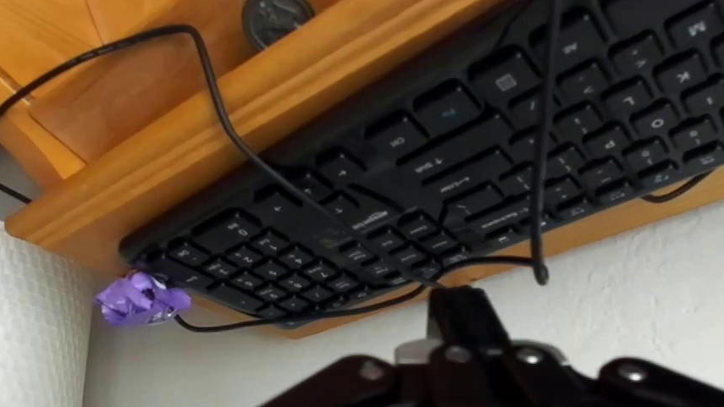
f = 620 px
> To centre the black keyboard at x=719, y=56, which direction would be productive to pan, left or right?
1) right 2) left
1
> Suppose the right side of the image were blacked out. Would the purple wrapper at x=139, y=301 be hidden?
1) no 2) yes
1
